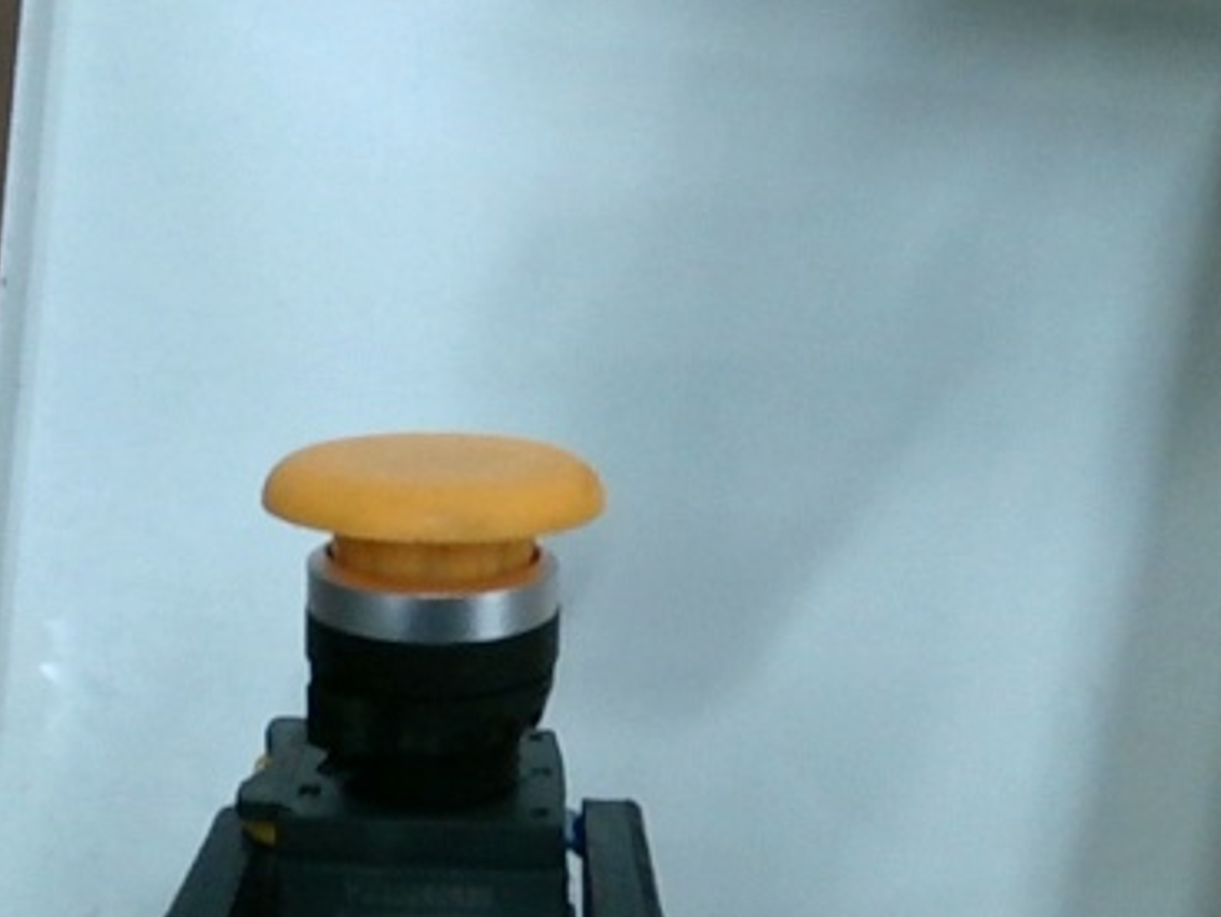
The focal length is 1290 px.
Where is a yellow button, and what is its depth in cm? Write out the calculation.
Pixel: (425, 511)
Opposite edges: (269, 511), (597, 511)
Apparent size = 597 - 269 = 328 px
Actual size ~ 3.9 cm
Distance = focal length * actual size / apparent size = 1290 * 3.9 / 328 = 15.3 cm
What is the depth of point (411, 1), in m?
0.216
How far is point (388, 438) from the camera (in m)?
0.164
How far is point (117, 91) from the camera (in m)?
0.216
